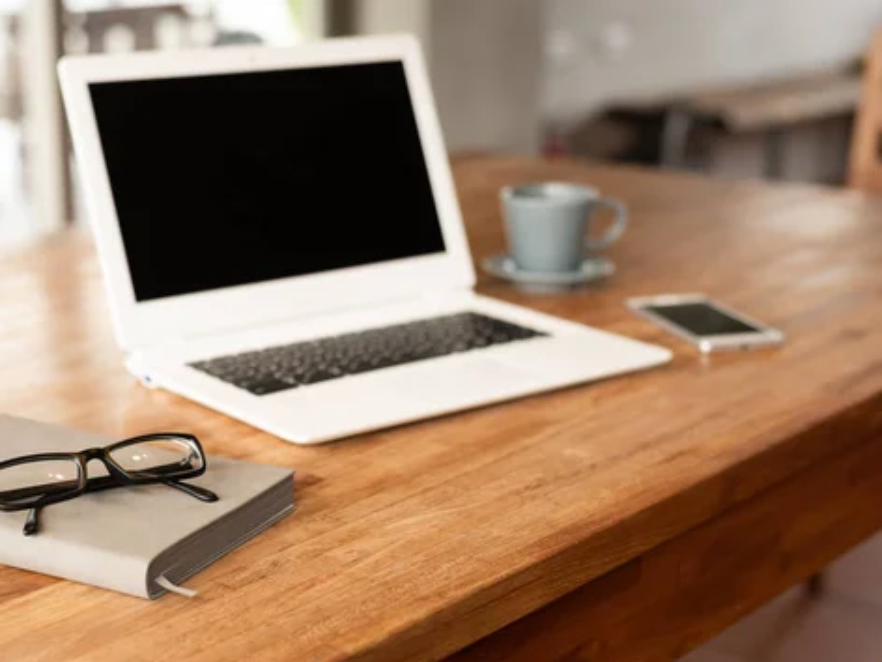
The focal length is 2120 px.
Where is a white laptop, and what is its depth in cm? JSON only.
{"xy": [301, 240], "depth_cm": 149.4}
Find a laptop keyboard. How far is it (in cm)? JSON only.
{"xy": [361, 350], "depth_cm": 143.6}
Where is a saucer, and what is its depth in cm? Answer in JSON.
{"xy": [548, 279], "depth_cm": 162.7}
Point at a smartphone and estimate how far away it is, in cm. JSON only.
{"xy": [705, 322], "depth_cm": 152.0}
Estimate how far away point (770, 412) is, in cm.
135.3
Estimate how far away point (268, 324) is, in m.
1.469
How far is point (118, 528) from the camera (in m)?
1.136
